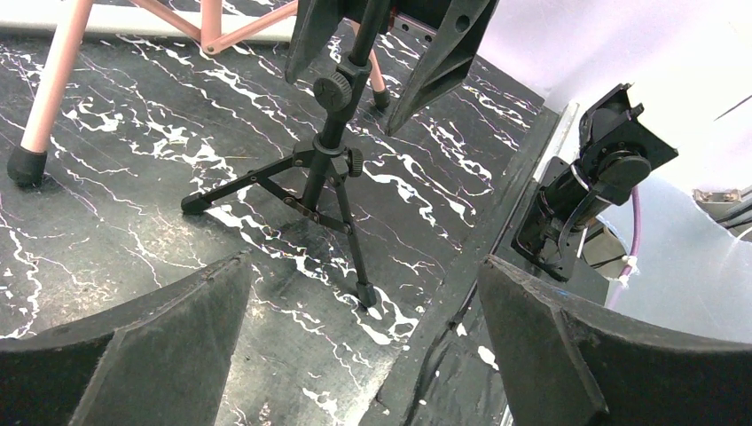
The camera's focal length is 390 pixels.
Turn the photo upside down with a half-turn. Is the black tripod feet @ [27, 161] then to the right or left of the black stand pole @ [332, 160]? Right.
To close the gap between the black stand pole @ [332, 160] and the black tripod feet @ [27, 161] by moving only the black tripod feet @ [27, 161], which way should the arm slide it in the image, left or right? Right.
